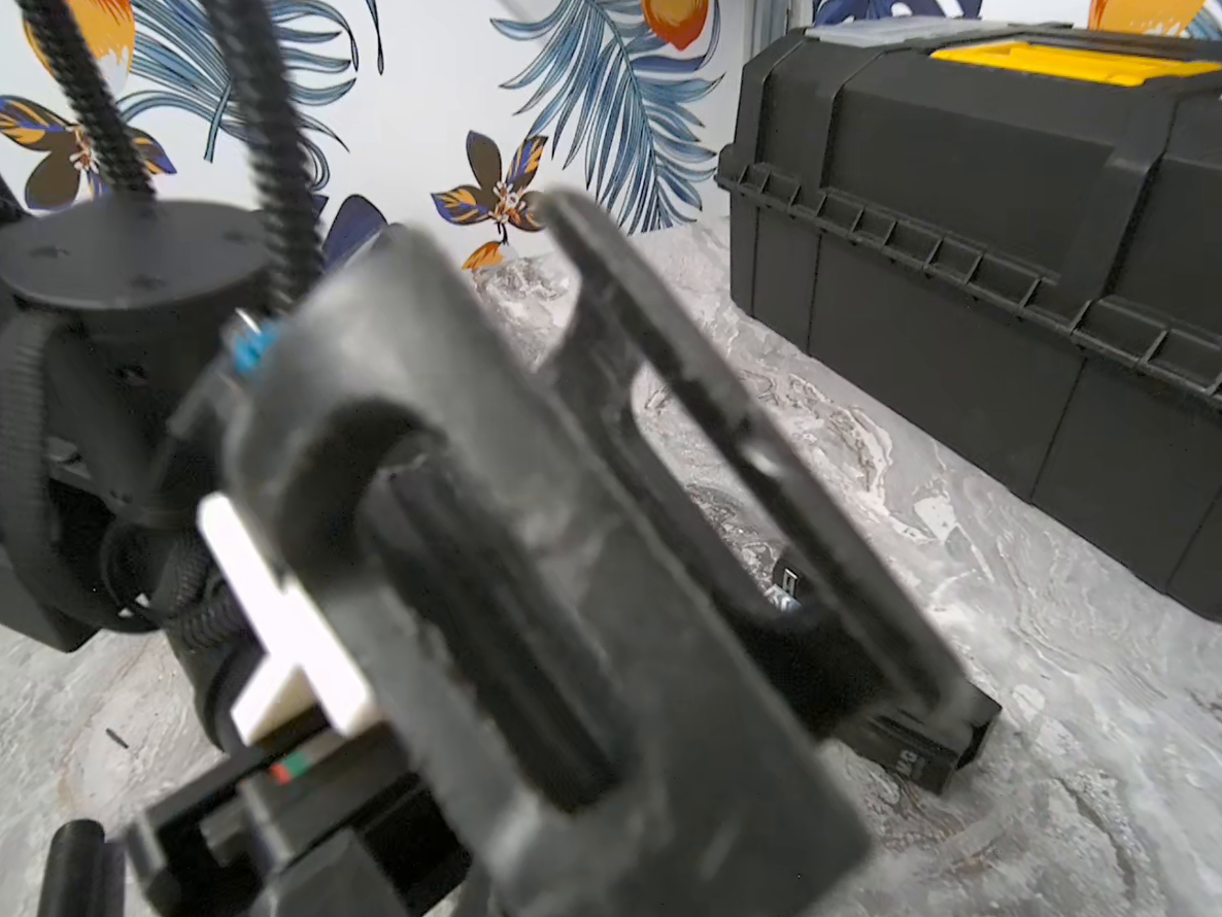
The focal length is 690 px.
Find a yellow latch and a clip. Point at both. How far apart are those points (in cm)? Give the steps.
Yellow latch: at (1077, 65), depth ≈ 34.3 cm
Clip: at (927, 748), depth ≈ 24.8 cm
Gap in the image plane ≈ 30.6 cm
Depth gap = 34.3 - 24.8 = 9.5 cm
Straight-line distance = √(gap in the image plane² + depth gap²) = √(30.6² + 9.5²) = 32.0 cm
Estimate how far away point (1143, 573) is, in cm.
33.0
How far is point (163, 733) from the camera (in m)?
0.29
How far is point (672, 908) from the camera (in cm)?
6.3
